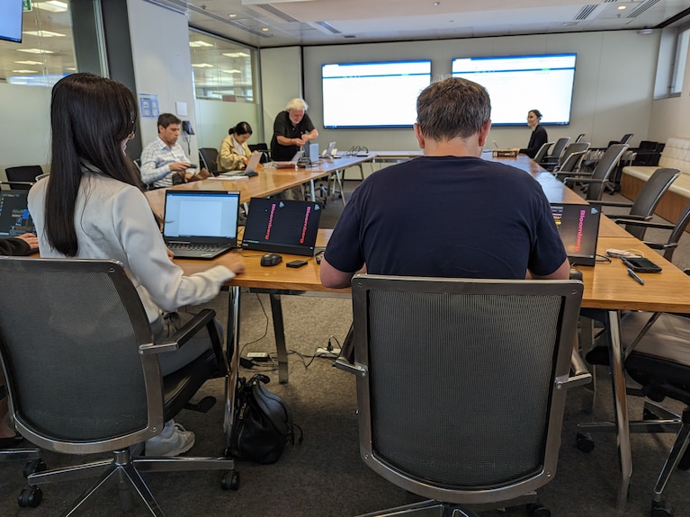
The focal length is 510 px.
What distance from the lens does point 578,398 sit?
2.26m

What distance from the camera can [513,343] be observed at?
1.01 metres

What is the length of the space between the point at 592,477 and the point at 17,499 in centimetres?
195

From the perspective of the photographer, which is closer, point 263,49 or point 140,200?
point 140,200

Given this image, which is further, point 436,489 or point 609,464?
point 609,464

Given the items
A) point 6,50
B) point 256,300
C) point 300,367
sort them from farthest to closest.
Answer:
point 6,50
point 256,300
point 300,367

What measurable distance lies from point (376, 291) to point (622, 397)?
3.67ft

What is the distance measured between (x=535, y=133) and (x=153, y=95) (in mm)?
5479

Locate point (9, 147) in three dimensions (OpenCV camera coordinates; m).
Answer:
(-3.36, -1.12, 5.04)

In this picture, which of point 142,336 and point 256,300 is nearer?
point 142,336

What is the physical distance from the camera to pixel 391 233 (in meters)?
1.22

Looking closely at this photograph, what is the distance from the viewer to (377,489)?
1724 mm

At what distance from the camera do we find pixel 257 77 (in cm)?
1024

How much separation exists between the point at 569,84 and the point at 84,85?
9.63m

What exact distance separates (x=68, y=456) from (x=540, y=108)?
31.3 feet

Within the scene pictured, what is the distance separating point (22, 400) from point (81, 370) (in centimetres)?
23

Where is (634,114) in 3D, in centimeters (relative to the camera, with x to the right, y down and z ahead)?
(524, -260, 926)

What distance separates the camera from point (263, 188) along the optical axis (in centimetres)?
393

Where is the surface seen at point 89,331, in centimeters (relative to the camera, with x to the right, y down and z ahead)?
(-62, 18, 122)

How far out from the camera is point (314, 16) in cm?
686

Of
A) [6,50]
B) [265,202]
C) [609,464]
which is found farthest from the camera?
[6,50]

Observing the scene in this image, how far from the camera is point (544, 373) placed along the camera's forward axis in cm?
106

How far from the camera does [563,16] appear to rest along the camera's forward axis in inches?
302
